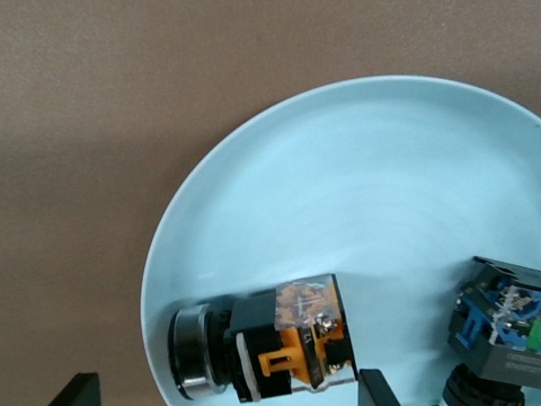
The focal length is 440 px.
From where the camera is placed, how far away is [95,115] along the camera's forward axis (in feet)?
0.546

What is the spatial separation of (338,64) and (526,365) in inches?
5.18

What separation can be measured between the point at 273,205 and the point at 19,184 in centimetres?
10.3

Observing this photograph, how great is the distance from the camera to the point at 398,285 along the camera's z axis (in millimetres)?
185

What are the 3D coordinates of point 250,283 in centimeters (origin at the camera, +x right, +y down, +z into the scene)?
(-0.8, 3.4, 18.4)

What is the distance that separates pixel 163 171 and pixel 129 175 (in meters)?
0.014

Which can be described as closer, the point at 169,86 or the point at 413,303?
the point at 169,86

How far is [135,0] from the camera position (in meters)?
0.157

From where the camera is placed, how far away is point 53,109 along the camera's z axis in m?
0.166

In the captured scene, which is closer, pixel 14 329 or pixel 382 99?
pixel 382 99

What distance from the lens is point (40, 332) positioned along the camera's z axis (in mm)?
189

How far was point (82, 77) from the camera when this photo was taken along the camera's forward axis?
0.163 m

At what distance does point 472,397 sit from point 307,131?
12.2 cm

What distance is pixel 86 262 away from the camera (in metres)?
0.182

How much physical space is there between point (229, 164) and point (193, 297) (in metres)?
0.060

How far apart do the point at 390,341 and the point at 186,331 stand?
3.54 inches

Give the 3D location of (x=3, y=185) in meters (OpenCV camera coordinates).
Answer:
(-0.108, -0.007, 0.173)

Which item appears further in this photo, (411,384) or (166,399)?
(411,384)

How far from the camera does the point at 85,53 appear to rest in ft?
0.528

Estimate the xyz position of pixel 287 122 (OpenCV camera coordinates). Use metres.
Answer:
(0.006, -0.030, 0.162)

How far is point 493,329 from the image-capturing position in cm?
16.0
